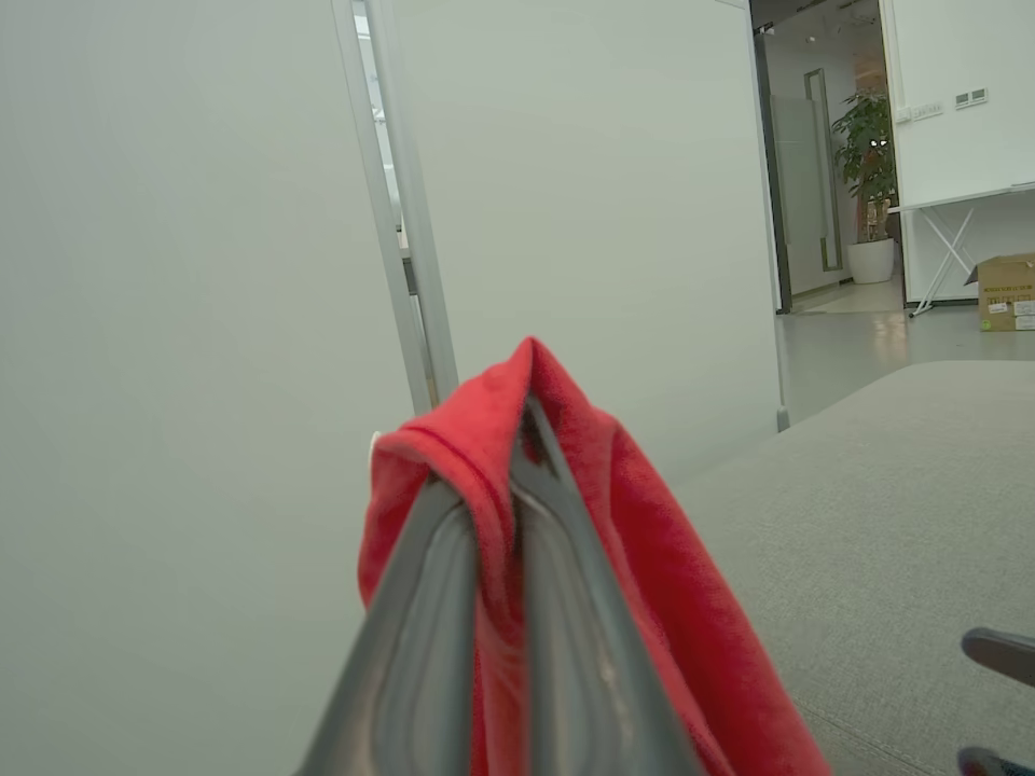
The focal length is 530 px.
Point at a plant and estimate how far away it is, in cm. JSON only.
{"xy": [867, 152], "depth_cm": 413.2}
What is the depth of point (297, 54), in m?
0.675
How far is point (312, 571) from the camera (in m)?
0.710
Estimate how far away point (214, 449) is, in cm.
63.8
